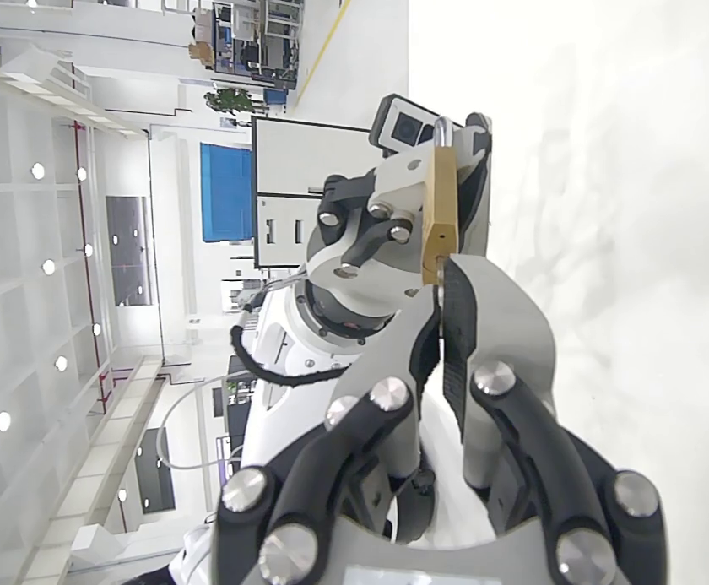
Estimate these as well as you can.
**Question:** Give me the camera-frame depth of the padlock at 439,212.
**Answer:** Somewhere near 131 millimetres.

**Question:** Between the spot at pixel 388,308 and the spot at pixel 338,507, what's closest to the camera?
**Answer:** Should be the spot at pixel 338,507.

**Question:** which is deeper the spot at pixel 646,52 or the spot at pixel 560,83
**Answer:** The spot at pixel 560,83 is more distant.

